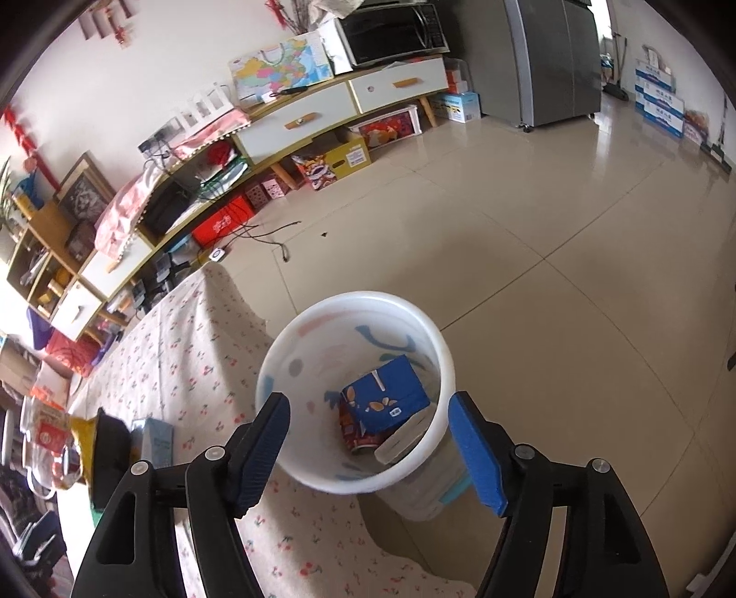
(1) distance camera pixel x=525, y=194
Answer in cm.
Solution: Relative to the camera, pixel x=525, y=194 sits at a depth of 73.4 cm.
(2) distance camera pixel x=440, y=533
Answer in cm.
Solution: Relative to the camera, pixel x=440, y=533 sits at a depth of 37.9 cm.
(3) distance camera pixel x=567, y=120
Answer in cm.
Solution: Relative to the camera, pixel x=567, y=120 sits at a depth of 96.0 cm.
